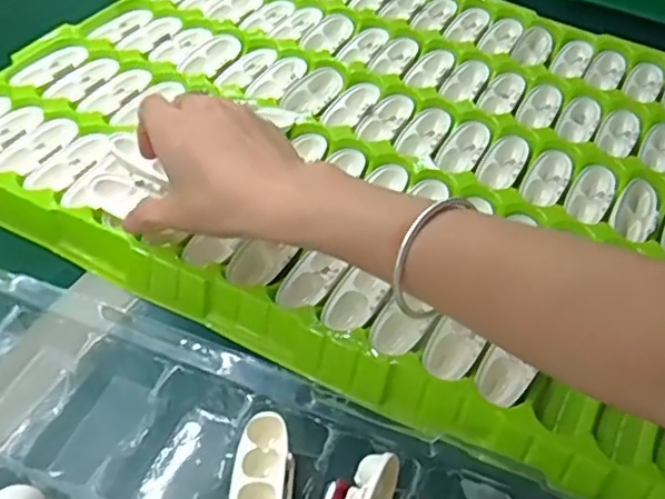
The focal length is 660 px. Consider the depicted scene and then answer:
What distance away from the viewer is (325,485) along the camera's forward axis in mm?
298

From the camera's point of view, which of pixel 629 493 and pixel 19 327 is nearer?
pixel 629 493

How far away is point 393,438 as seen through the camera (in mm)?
301

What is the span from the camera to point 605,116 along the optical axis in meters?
0.50

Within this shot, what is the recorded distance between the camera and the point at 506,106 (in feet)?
1.66

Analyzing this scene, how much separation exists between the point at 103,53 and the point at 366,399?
361mm

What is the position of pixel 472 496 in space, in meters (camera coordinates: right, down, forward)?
(0.066, 0.116, 0.303)

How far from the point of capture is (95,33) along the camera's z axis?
0.57 meters

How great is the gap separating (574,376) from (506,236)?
6.6 cm

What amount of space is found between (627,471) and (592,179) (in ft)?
0.75

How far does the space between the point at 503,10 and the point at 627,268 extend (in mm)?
408

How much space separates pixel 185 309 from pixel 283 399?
101 mm

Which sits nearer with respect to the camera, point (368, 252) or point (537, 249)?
point (537, 249)

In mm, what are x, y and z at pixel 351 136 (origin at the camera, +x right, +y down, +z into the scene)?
(14, -79, 467)

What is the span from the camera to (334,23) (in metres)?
0.58

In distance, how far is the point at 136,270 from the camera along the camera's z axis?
398mm

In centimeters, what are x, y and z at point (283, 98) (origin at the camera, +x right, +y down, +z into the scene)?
(-3.7, -11.4, 51.3)

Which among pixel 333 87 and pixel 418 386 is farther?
pixel 333 87

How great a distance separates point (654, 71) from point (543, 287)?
1.214 feet

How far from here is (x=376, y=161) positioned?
17.91 inches

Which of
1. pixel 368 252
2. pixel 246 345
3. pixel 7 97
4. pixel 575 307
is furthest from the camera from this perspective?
pixel 7 97

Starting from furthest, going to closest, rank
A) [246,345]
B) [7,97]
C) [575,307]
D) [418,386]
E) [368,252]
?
[7,97] > [246,345] > [418,386] > [368,252] > [575,307]

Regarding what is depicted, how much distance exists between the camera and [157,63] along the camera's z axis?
52.5 centimetres
